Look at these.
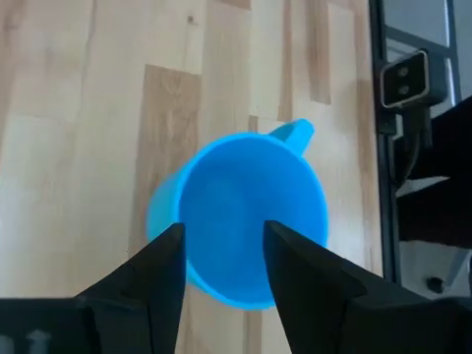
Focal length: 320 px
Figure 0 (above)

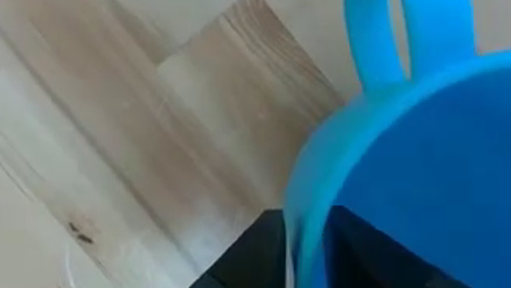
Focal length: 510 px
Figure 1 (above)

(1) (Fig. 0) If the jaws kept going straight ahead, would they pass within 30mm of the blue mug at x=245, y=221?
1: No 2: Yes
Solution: 1
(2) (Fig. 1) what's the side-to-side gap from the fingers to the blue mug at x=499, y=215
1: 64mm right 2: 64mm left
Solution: 1
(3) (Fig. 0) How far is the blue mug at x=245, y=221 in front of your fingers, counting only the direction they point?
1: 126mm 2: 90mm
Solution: 2
